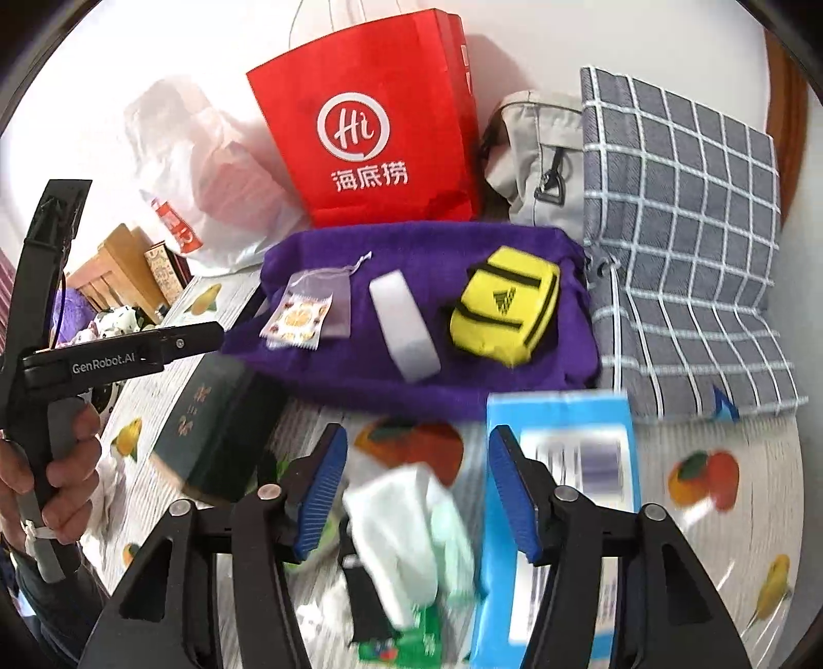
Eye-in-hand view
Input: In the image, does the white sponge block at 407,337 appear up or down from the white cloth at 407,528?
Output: Up.
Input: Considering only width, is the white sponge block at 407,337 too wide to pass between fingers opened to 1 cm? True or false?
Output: True.
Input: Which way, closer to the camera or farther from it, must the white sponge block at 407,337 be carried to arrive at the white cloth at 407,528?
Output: Closer.
